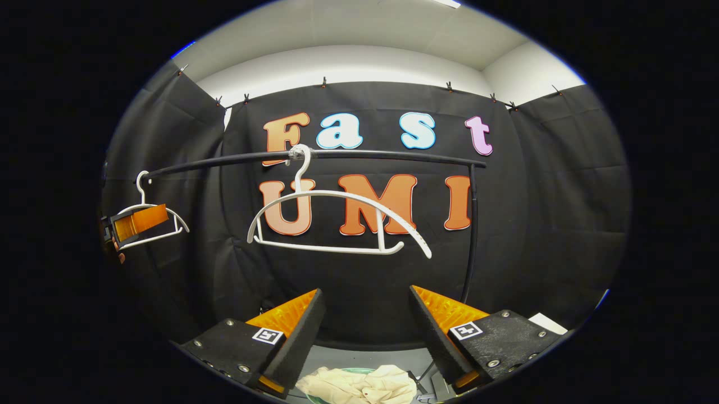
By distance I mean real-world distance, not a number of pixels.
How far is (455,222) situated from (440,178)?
278 millimetres

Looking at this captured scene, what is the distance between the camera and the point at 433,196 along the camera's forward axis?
862 millimetres

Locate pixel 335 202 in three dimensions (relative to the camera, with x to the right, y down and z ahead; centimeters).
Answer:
(-12.7, -1.9, 88.6)

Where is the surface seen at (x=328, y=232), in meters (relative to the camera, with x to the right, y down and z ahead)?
(-0.164, 0.150, 0.893)

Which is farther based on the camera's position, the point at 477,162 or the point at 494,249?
the point at 494,249

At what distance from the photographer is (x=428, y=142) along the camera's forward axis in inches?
34.09

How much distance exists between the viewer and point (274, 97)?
91.2cm

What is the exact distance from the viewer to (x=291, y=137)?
89.7 centimetres

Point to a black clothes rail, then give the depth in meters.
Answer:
[387,154], 0.352 meters

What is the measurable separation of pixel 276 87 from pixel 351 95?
0.65 metres

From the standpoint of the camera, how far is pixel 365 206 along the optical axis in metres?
0.86

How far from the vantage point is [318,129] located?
0.90 m

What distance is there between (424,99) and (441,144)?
37.5 centimetres

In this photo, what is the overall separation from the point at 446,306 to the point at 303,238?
2.942ft

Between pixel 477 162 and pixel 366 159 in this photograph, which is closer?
pixel 477 162

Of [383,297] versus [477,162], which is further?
[383,297]

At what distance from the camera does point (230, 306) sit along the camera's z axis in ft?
2.24

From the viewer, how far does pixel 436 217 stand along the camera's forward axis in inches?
33.89
